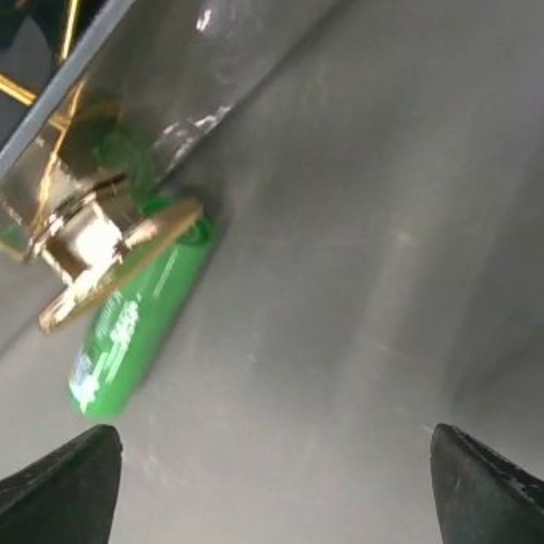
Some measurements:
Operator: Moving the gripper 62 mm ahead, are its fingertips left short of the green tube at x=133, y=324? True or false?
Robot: false
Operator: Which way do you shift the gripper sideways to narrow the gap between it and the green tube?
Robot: left
